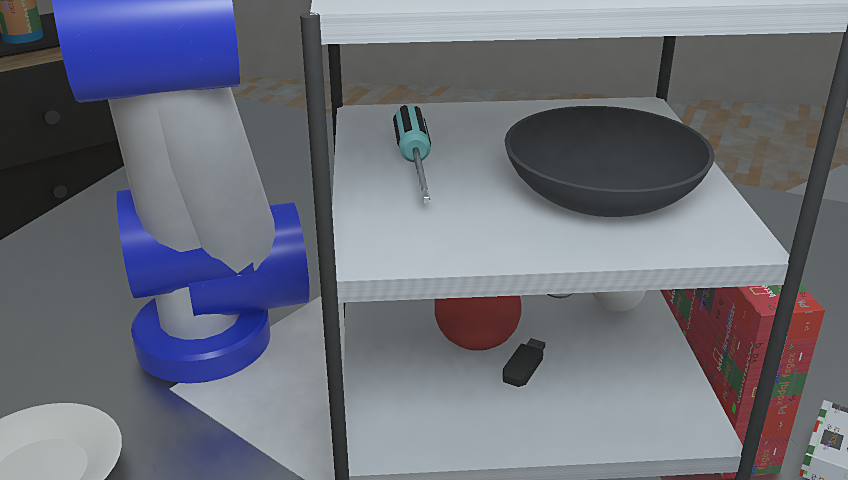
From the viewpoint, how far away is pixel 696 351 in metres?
0.791

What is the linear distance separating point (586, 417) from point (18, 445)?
1.695 ft

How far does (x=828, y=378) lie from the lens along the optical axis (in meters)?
0.875

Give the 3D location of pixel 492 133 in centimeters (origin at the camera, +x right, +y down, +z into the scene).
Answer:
(5.0, -7.8, 64.3)

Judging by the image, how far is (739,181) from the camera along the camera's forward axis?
2919mm

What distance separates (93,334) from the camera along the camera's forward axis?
94.1cm

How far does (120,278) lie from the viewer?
1035 millimetres

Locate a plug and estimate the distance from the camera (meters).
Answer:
(523,363), 0.629 meters

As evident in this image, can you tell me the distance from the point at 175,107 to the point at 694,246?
0.385 metres

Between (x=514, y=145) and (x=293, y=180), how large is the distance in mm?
736

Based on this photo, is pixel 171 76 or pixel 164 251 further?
pixel 164 251

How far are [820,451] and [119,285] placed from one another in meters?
0.754

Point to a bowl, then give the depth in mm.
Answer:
(608, 159), 589 mm

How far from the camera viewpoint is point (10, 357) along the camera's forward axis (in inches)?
35.73

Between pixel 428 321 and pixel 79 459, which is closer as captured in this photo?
pixel 428 321

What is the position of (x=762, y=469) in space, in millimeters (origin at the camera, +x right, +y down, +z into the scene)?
(292, 198, 759)

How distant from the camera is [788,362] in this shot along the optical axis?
699mm

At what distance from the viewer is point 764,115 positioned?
133.94 inches

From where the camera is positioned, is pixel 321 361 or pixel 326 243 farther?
pixel 321 361
